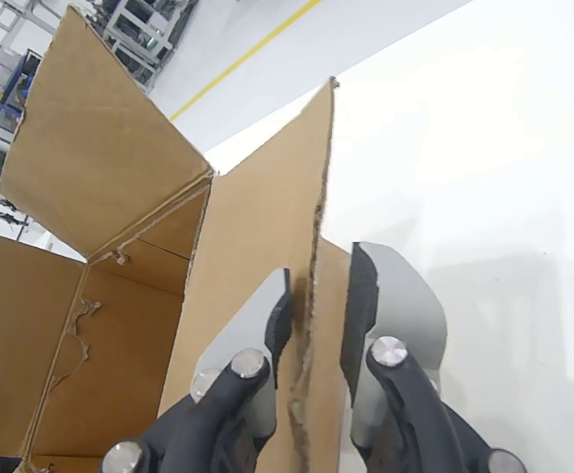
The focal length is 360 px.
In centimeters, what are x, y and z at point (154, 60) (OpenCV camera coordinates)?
(-169.6, -220.5, 482.0)

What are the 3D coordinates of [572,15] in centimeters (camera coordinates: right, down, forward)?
(22.5, -17.9, 26.6)

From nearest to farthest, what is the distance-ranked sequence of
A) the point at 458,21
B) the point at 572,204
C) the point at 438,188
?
1. the point at 572,204
2. the point at 438,188
3. the point at 458,21

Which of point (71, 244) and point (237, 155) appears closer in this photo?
point (71, 244)

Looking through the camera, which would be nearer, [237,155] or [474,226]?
[474,226]

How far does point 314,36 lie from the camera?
80.16 inches

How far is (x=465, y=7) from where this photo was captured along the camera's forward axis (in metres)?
0.36

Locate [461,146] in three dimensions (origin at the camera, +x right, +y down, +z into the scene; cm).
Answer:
(14.7, -7.7, 29.8)

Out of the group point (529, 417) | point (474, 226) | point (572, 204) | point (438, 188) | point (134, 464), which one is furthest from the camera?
point (438, 188)

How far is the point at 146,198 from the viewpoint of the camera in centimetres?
31.2

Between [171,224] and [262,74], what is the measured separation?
228.8 centimetres

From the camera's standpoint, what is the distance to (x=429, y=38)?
38.7cm

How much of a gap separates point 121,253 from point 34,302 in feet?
0.41

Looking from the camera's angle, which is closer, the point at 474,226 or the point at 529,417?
the point at 529,417

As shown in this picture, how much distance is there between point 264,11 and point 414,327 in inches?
125.82

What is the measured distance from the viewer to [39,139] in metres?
0.31

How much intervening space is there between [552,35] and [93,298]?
0.55m

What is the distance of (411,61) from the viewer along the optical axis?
0.39 m

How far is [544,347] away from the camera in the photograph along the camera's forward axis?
0.19 m

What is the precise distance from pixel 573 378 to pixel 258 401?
0.20 meters

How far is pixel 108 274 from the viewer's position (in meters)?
0.48

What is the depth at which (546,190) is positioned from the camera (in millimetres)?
229

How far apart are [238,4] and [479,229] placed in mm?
3851
